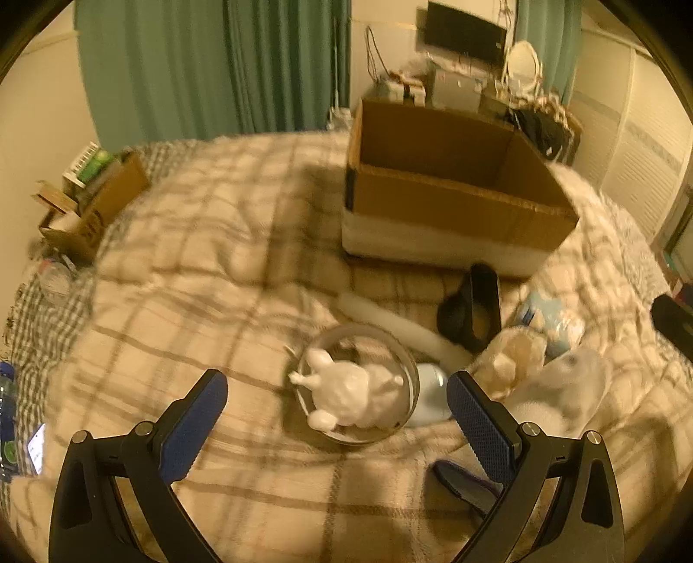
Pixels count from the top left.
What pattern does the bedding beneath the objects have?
a plaid check

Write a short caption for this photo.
A gripper reaches towards a small white figurine and other items on a bed, with an open box behind them.

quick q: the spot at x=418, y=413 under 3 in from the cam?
No

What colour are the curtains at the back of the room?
teal green

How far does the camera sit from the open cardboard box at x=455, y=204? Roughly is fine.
7 in

